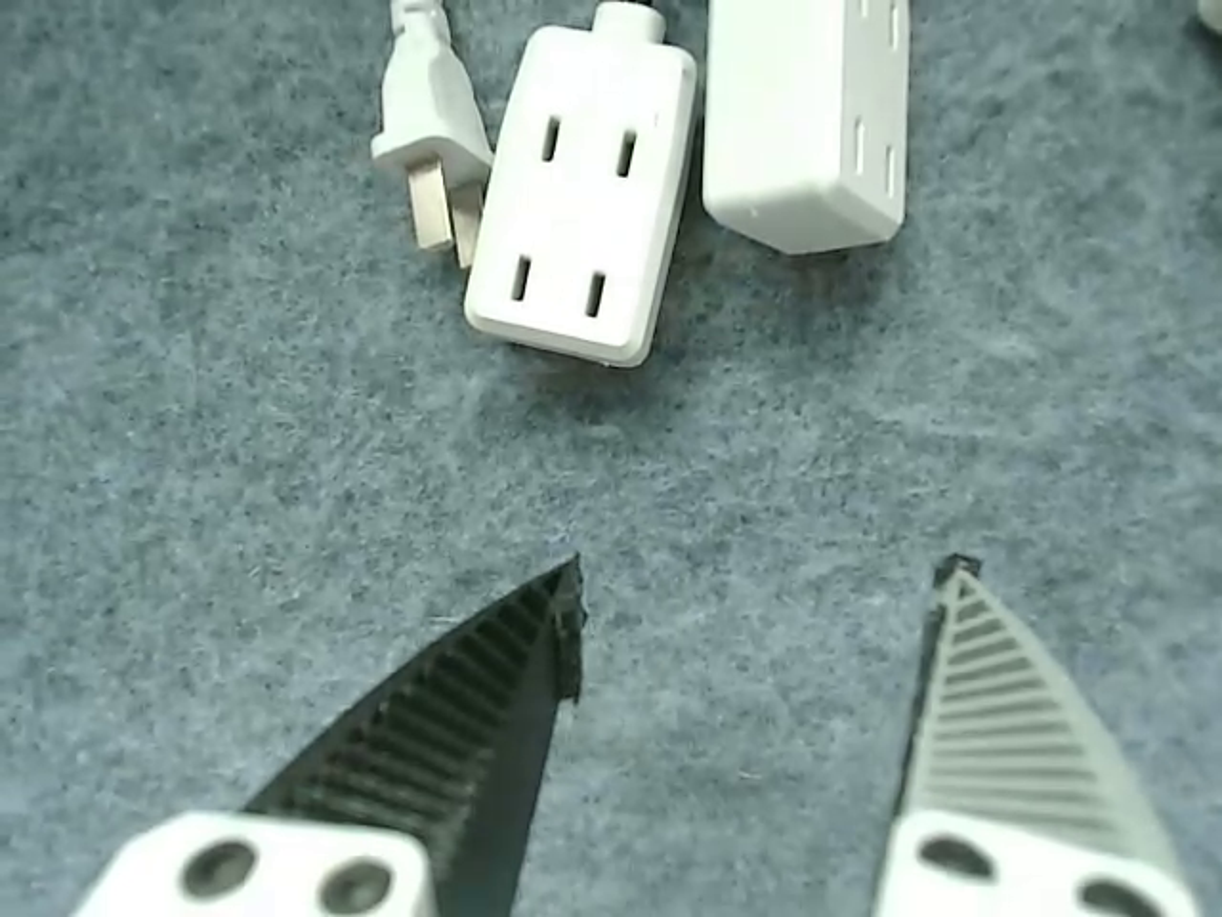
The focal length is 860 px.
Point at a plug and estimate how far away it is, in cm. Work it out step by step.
Location: (587, 180)
Opposite edges: (497, 156), (682, 196)
Apparent size = √((682 - 497)² + (196 - 156)²) = 189 px
Real size ≈ 2.9 cm
Distance from the camera = focal length × real size / apparent size = 860 × 2.9 / 189 = 13.2 cm
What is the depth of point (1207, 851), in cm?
14.3
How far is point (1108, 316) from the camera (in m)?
0.14
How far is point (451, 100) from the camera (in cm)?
14.0
